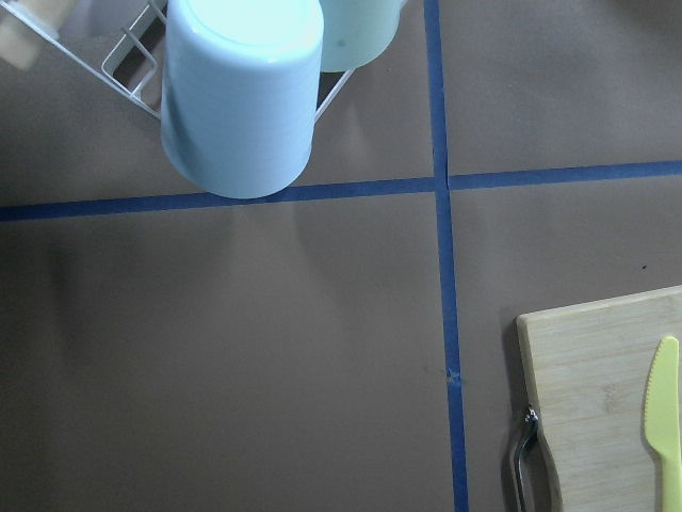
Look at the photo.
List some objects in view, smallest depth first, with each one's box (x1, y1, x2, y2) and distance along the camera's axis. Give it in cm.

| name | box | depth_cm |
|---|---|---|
| light blue cup | [162, 0, 323, 198] | 18.3 |
| light blue cup | [320, 0, 405, 71] | 23.0 |
| wooden cutting board | [517, 286, 682, 512] | 32.9 |
| yellow plastic knife | [644, 336, 682, 512] | 33.0 |
| white wire dish rack | [0, 0, 353, 121] | 33.3 |

